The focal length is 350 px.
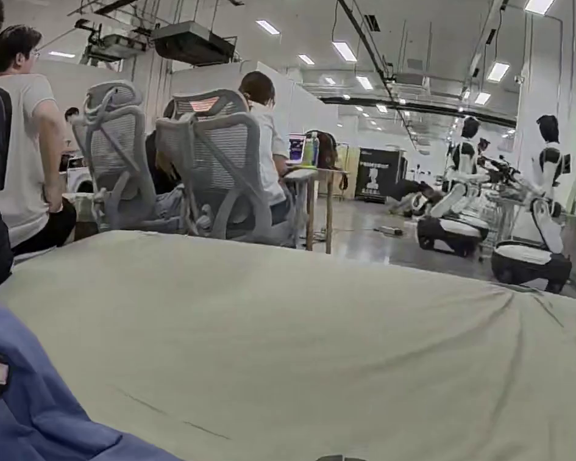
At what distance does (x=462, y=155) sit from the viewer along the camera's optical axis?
10.992ft

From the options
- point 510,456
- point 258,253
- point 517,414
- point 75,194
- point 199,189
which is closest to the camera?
point 510,456

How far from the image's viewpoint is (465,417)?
0.331m

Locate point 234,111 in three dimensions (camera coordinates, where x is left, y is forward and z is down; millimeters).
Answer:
(204, 1264, -446)

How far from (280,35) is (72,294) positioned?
23.962ft

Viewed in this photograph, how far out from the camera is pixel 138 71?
6.740 metres

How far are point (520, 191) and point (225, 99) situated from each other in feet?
8.682

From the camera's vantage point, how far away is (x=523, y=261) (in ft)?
7.752

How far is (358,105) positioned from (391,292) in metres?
6.747

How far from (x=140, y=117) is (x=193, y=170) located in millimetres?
410

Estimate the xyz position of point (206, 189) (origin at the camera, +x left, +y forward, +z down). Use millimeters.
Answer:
(346, 1463, -180)

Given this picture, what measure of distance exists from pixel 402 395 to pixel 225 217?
46.54 inches

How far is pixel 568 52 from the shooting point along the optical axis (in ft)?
12.992

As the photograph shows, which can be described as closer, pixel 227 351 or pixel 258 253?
pixel 227 351

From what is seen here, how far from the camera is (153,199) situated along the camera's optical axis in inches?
67.22

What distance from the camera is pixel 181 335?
1.738ft

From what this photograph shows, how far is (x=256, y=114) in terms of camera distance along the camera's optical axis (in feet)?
4.246

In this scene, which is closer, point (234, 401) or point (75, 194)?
point (234, 401)

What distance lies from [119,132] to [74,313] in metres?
1.169

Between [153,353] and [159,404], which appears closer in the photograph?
[159,404]

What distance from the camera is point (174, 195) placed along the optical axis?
1.910 meters

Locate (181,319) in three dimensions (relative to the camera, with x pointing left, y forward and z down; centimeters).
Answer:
(19.1, 58.5, 14.8)

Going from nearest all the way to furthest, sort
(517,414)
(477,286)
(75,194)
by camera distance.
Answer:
(517,414), (477,286), (75,194)
